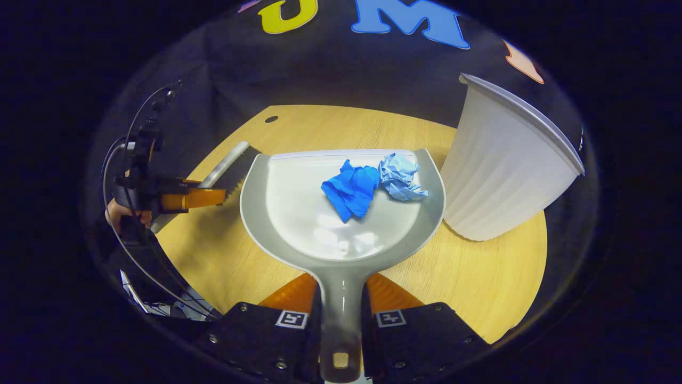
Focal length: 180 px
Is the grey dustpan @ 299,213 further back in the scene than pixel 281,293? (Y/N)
Y
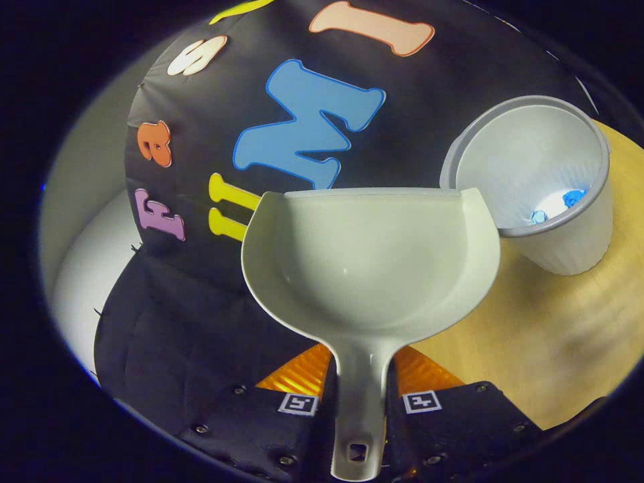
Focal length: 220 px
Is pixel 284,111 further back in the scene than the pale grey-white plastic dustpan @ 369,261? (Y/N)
Y
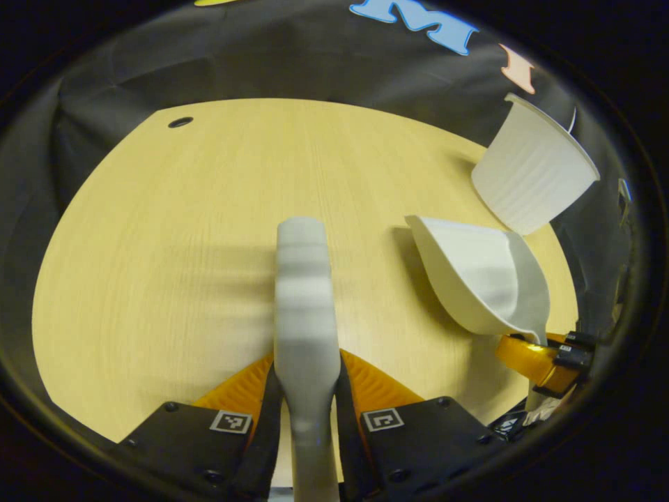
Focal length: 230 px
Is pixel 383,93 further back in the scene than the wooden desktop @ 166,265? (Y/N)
Y
